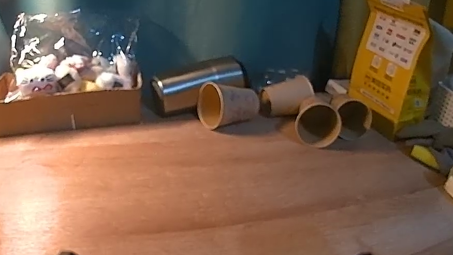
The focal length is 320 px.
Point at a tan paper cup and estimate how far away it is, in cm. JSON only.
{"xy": [222, 104], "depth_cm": 47.2}
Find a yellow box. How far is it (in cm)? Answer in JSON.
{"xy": [392, 65], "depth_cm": 48.7}
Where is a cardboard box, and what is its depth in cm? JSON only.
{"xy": [110, 107], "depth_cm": 47.1}
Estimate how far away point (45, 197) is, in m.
0.345
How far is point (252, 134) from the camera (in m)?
0.507
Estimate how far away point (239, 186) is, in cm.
39.9
